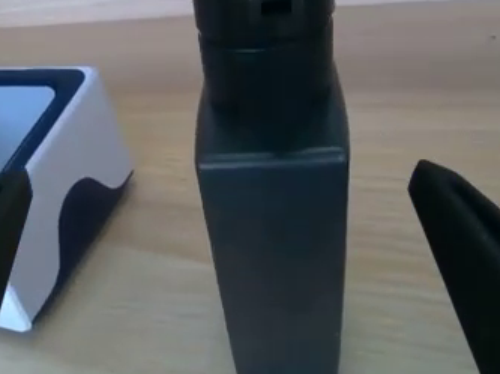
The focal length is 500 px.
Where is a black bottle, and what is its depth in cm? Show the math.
Pixel: (271, 126)
Edges: (195, 165), (348, 159)
Apparent span = √((348 - 195)² + (165 - 159)²) = 153 px
Actual span ≈ 3.0 cm
Depth = focal length · actual span / apparent span = 500 · 3.0 / 153 = 9.8 cm
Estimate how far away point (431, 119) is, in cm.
27.3
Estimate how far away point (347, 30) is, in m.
0.36
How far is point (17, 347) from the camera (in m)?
0.21
